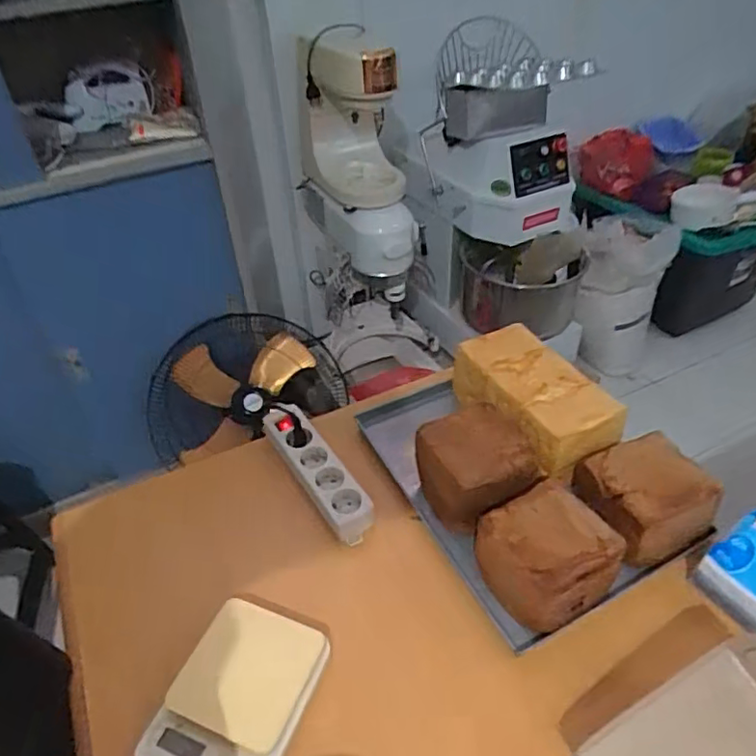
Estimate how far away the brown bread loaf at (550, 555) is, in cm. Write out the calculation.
Opposite edges: (496, 508), (594, 606)
True size ≈ 15.5 cm
Apparent size = √((594 - 496)² + (606 - 508)²) = 139 px
Focal length ≈ 600 px
Depth = focal length × true size / apparent size = 600 × 15.5 / 139 = 66.9 cm
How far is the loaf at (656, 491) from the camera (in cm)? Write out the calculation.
Opposite edges: (615, 444), (690, 545)
True size ≈ 15.0 cm
Apparent size = √((690 - 615)² + (545 - 444)²) = 126 px
Depth = focal length × true size / apparent size = 600 × 15.0 / 126 = 71.4 cm
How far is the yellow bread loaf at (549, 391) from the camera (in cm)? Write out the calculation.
Opposite edges: (464, 342), (600, 451)
True size ≈ 24.7 cm
Apparent size = √((600 - 464)² + (451 - 342)²) = 174 px
Depth = focal length × true size / apparent size = 600 × 24.7 / 174 = 85.2 cm
